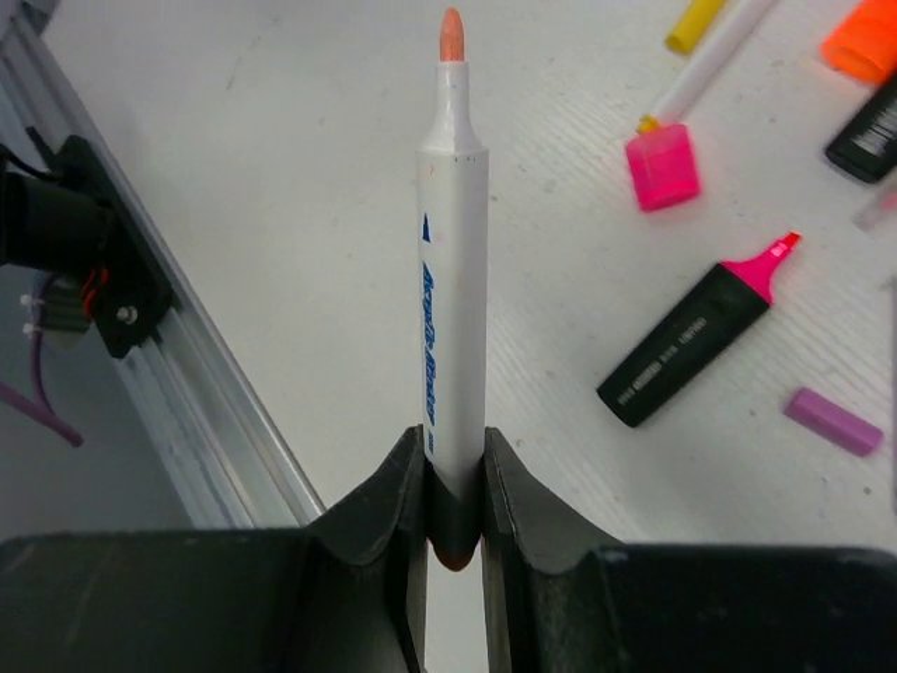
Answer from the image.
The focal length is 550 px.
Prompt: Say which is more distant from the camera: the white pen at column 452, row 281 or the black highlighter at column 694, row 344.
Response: the black highlighter

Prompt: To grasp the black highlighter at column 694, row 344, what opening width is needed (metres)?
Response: 0.025 metres

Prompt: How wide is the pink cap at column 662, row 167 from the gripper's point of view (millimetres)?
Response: 26 millimetres

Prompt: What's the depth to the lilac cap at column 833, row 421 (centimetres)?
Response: 20.1 centimetres

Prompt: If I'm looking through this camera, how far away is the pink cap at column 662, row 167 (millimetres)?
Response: 232 millimetres

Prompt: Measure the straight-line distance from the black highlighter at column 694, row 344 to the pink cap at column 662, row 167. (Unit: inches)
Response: 3.0 inches

